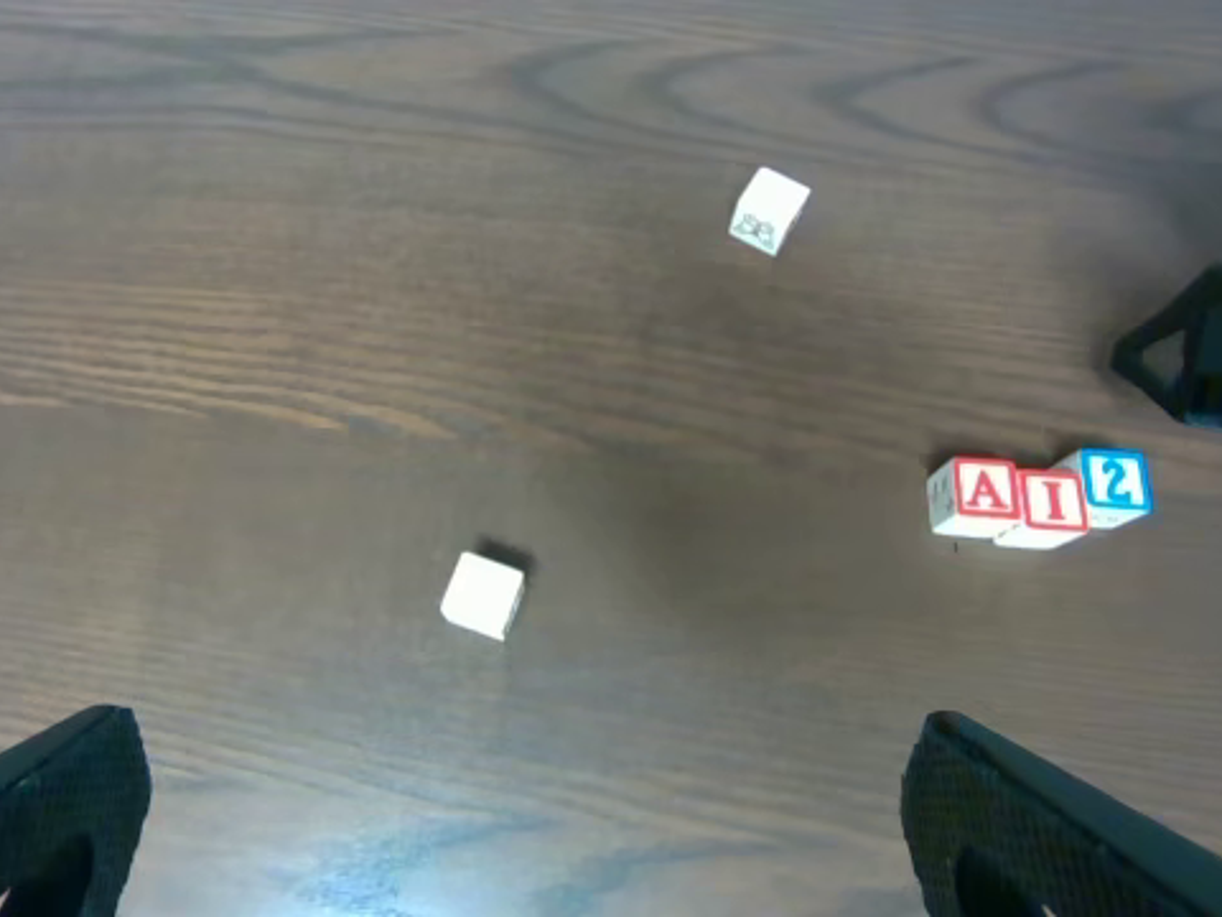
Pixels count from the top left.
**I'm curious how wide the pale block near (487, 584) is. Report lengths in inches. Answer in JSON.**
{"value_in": 1.3}

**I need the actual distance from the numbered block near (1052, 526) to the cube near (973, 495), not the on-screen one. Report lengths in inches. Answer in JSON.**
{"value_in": 1.5}

